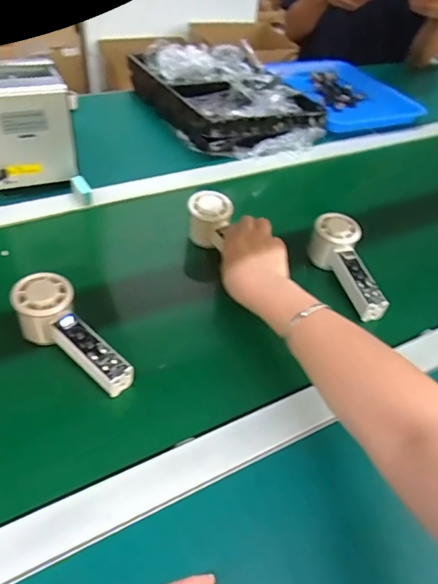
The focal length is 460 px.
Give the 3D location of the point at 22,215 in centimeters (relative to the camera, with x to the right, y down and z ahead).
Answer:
(-29.2, -11.4, 68.8)

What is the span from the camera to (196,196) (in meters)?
0.63

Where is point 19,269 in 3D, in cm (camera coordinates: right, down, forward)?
(-34.1, -3.8, 79.0)

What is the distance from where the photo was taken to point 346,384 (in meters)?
0.38

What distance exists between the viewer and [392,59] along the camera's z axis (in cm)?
134.6

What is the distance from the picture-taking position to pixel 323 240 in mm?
607

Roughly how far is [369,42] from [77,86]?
167.5cm

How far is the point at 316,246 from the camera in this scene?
2.051 ft

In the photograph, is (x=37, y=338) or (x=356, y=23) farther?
(x=356, y=23)

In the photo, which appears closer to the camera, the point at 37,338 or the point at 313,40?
the point at 37,338

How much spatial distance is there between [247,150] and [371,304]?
0.42 m

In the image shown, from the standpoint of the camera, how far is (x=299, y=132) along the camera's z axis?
2.855 feet

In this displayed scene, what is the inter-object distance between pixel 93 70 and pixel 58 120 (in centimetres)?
206.6

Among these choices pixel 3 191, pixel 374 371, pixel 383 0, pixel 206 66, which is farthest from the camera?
pixel 383 0

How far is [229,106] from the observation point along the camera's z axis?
835 millimetres

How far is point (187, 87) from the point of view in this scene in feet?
3.09

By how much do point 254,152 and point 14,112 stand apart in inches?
16.00

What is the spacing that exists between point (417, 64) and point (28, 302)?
1.32 m

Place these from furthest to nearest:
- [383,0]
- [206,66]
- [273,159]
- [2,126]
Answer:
[383,0] > [206,66] > [273,159] > [2,126]

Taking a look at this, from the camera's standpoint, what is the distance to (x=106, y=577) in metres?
0.51

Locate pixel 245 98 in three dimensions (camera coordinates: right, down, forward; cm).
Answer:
(4.7, -34.3, 82.2)

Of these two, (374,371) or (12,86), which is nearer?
(374,371)

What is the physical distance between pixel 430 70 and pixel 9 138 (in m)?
1.20
